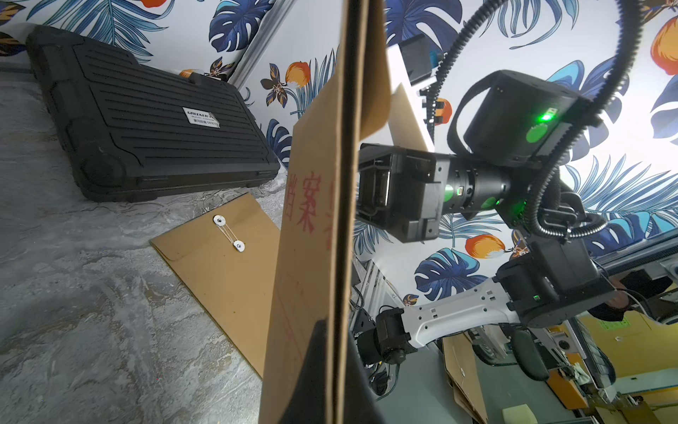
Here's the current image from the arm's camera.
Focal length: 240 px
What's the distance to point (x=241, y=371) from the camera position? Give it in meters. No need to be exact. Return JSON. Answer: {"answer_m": 0.37}
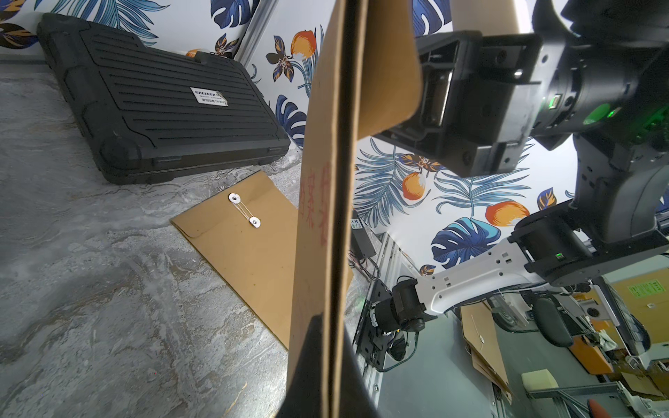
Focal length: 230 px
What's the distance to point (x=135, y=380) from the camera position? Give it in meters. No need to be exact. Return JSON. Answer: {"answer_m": 0.27}
